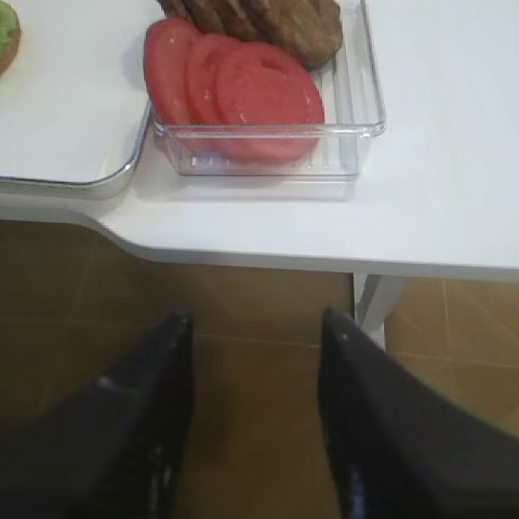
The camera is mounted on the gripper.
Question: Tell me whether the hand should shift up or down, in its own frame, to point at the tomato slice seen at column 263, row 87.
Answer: Up.

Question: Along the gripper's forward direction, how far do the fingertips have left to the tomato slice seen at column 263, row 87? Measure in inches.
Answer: About 9.6 in.

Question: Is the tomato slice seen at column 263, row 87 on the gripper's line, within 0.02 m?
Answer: no

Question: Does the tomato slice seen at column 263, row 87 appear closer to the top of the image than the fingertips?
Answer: Yes.

